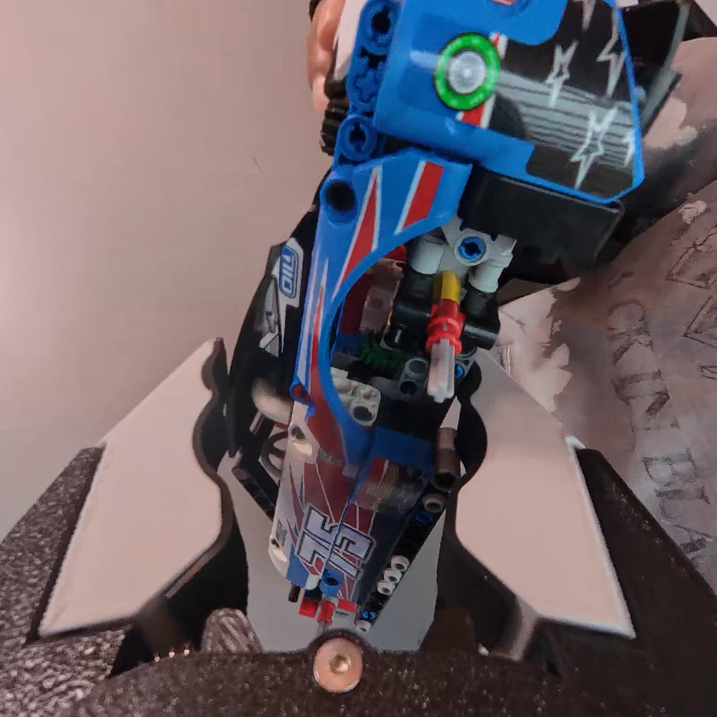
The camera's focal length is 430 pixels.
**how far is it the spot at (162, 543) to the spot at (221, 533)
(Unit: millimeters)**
It's about 9 millimeters.

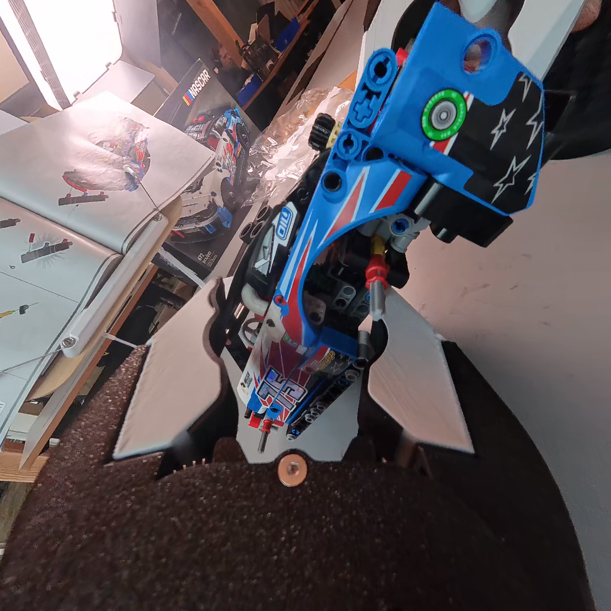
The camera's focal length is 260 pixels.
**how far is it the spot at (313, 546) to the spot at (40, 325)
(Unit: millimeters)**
It's about 384 millimeters.

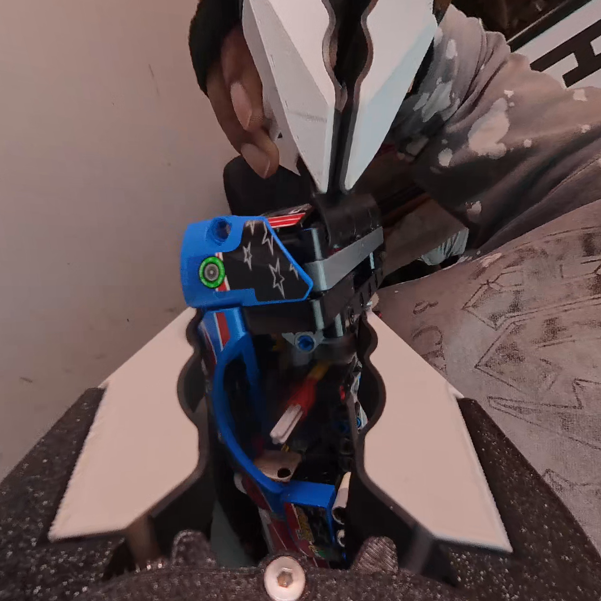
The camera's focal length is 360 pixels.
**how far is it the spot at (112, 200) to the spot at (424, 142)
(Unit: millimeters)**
It's about 314 millimeters.

